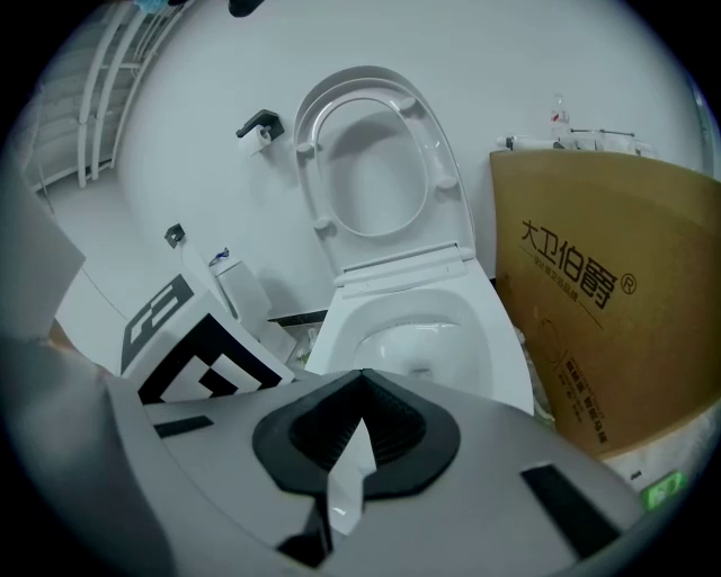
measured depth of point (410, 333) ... 45 cm
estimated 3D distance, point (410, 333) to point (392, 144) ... 49 cm
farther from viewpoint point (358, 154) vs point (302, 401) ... point (358, 154)
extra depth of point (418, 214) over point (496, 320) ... 13 cm
